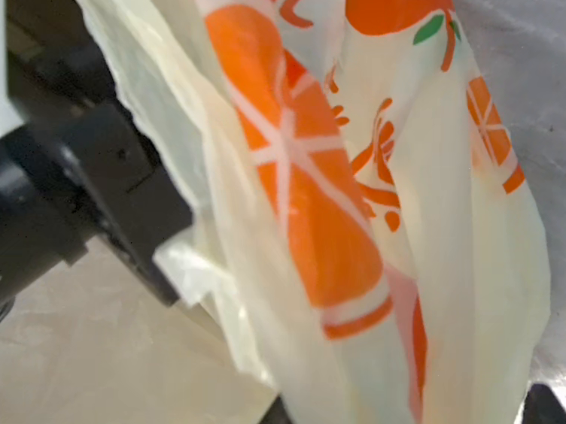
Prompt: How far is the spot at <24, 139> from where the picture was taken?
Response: 14 centimeters.

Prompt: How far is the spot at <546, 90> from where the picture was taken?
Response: 17 centimeters.

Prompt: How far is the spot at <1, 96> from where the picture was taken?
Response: 13 centimeters.

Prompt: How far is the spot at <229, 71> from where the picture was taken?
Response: 8 centimeters.

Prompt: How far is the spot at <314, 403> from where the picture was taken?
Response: 8 centimeters.

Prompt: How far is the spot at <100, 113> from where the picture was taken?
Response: 12 centimeters.

